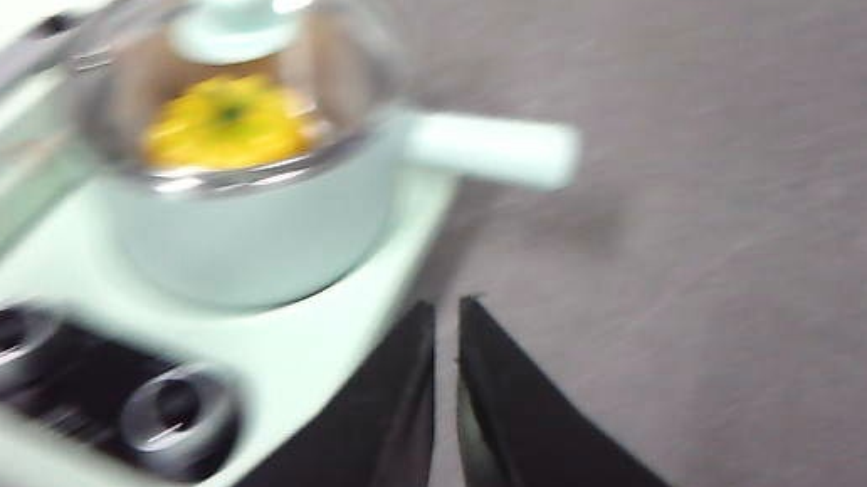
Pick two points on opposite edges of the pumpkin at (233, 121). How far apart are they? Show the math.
True size ≈ 8.0 cm
Edges: (146, 129), (310, 115)
Size in pixels = sqrt((310 - 146)^2 + (129 - 115)^2) = 165 px
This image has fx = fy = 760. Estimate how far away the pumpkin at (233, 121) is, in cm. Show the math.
Depth = focal length * true size / size in pixels = 760 * 8.0 / 165 = 36.8 cm
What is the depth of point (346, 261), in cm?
36.6
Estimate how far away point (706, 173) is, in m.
0.514
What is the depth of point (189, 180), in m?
0.297
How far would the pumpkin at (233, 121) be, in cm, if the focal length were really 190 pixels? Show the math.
Depth = focal length * true size / size in pixels = 190 * 8.0 / 165 = 9.2 cm
